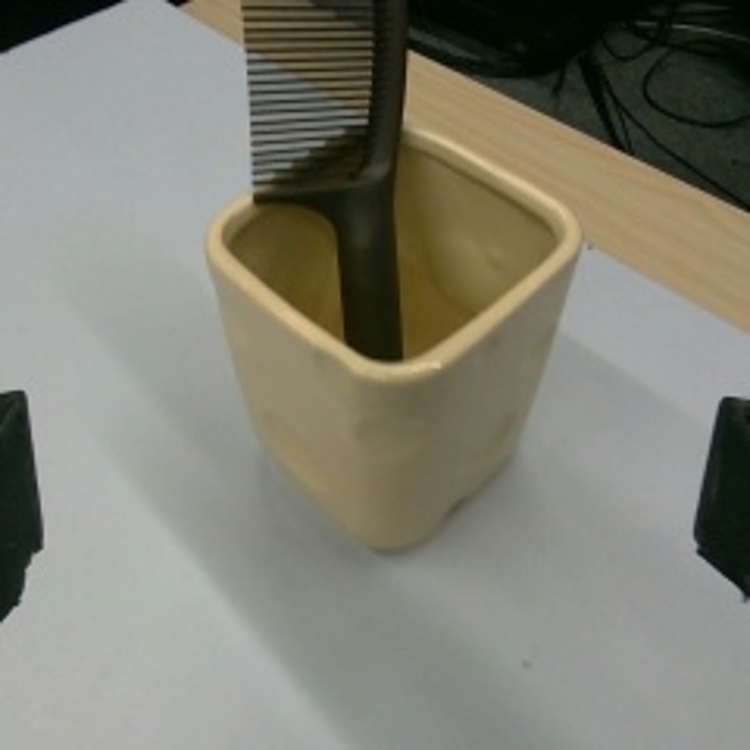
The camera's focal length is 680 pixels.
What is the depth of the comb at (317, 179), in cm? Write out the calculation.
True size: about 3.8 cm
Opposite edges: (254, 179), (392, 179)
Size in pixels = 392 - 254 = 138 px
Depth = focal length * true size / size in pixels = 680 * 3.8 / 138 = 18.7 cm
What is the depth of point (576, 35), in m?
1.592
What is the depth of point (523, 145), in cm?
40.3
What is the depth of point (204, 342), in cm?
30.8
